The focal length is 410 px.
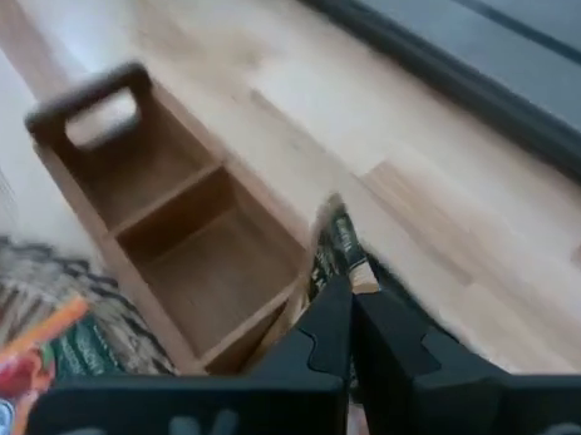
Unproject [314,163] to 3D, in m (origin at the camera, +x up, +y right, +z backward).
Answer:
(0.035, 0.016, -0.269)

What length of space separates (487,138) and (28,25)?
407 mm

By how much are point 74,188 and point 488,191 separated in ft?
0.77

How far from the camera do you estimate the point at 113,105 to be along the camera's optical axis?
31.3cm

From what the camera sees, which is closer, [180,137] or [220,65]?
[180,137]

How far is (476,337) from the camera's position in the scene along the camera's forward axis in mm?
202

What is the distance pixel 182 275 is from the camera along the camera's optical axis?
228 mm

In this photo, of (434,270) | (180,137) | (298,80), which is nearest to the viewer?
(434,270)

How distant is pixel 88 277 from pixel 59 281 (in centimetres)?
1.6

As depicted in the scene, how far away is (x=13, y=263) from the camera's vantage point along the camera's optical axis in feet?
0.79

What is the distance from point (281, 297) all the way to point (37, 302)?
146 mm

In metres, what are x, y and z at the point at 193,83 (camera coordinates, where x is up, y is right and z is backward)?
(0.104, -0.075, -0.321)

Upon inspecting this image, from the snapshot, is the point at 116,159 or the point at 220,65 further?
the point at 220,65

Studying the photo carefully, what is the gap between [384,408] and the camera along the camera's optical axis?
0.238 ft

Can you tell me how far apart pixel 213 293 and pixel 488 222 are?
0.535 ft

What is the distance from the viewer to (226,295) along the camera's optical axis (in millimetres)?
219

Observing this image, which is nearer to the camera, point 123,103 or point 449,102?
point 449,102

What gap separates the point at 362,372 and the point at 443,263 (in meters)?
0.15

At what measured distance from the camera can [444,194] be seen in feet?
0.81

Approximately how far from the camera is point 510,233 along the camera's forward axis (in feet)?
0.75

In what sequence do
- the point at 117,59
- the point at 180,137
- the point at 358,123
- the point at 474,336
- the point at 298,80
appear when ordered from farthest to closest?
the point at 117,59 → the point at 298,80 → the point at 358,123 → the point at 180,137 → the point at 474,336

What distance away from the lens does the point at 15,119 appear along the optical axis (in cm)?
31.5

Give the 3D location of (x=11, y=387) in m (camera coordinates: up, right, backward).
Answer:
(-0.081, -0.131, -0.197)
